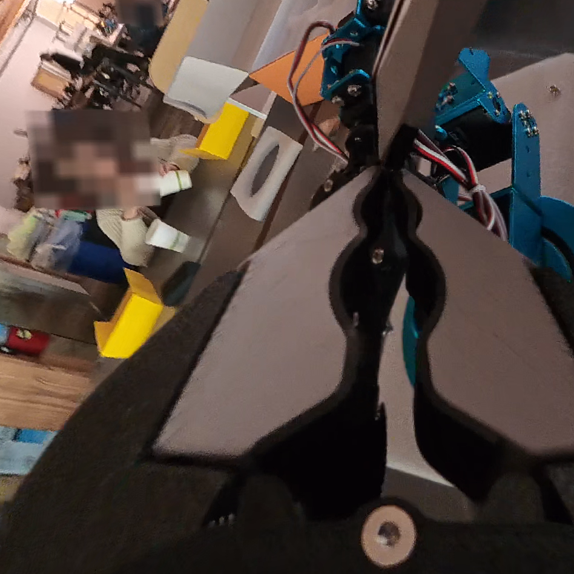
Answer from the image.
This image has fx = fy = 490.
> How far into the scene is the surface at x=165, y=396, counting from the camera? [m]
Approx. 0.079 m.
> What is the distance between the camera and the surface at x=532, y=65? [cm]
Approx. 33.8 cm.
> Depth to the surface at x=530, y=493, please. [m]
Approx. 0.057 m.
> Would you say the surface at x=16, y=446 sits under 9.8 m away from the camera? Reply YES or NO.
YES.
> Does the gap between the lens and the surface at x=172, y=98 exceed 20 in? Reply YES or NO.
YES.
